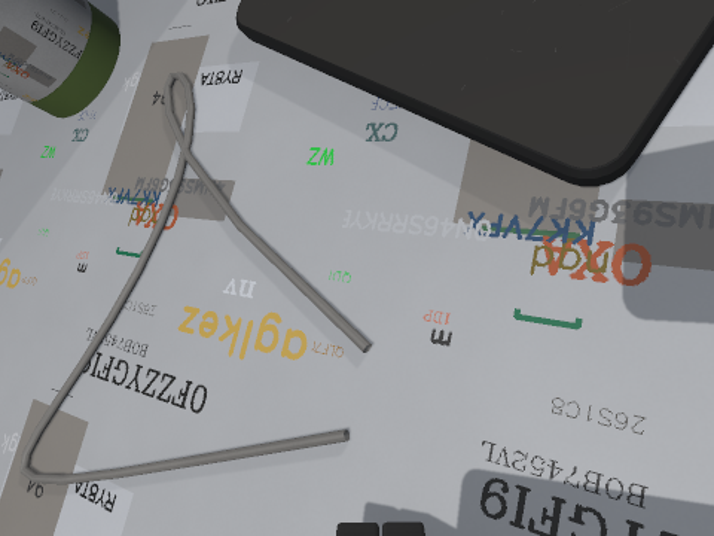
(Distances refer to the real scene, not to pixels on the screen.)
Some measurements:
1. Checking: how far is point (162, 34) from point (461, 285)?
182 millimeters
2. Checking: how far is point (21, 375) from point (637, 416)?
224 millimeters
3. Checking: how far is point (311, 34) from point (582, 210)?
108 millimeters
